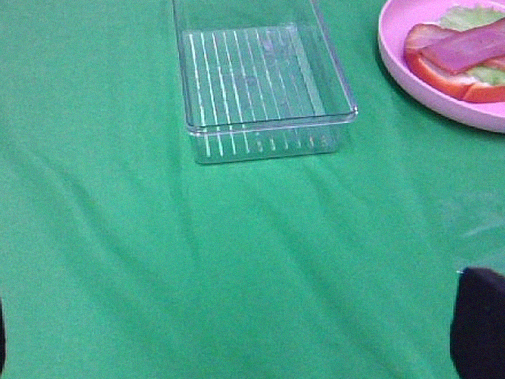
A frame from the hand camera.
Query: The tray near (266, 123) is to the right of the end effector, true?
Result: yes
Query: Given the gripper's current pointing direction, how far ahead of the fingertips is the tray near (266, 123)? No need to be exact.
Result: 12 inches
